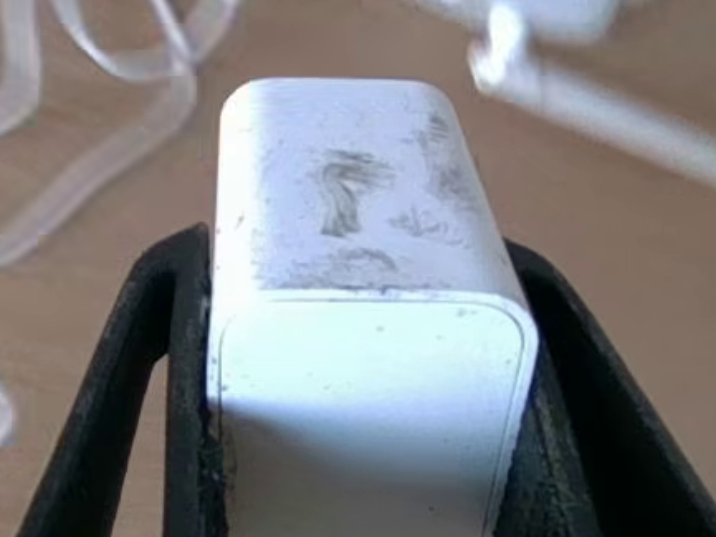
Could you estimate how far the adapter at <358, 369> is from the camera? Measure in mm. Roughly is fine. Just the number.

97

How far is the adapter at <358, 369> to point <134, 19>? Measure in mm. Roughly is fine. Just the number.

244

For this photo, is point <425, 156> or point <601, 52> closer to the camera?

point <425, 156>

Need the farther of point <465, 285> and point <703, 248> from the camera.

point <703, 248>

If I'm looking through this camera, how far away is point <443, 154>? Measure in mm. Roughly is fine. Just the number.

113

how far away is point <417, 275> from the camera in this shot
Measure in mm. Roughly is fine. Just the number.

96

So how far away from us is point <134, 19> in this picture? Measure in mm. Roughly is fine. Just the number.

316

